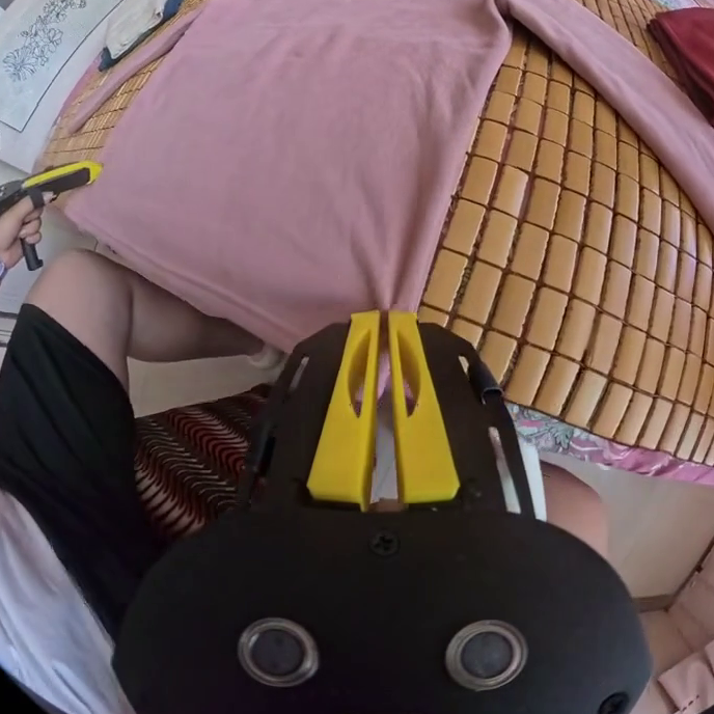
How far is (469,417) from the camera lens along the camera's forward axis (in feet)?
0.25

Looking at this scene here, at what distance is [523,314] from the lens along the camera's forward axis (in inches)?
6.33

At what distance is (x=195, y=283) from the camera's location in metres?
0.22

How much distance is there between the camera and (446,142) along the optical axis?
164 mm

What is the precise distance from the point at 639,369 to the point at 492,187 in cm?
16.7

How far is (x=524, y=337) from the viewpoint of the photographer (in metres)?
0.16

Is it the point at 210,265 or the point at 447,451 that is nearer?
the point at 447,451

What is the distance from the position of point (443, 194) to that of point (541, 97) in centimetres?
13.9

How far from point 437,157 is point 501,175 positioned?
0.05m

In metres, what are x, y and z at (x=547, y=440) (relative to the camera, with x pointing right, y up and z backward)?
(0.144, -0.069, -0.190)

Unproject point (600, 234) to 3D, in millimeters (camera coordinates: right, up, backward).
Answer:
(168, 80, -143)

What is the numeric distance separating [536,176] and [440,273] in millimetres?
104

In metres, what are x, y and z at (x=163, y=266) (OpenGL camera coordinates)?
(-0.178, 0.075, -0.224)

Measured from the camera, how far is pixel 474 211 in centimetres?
16.5

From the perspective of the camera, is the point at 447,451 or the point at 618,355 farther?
the point at 618,355

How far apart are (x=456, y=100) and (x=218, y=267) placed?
0.23m

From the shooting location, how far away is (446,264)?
17.1cm

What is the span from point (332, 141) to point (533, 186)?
15.9 cm

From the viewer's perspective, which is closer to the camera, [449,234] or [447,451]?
[447,451]

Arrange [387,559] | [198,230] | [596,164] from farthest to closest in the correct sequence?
1. [198,230]
2. [596,164]
3. [387,559]

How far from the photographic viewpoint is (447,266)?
17.1cm

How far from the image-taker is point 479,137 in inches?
6.29

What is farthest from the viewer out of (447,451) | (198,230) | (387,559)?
(198,230)
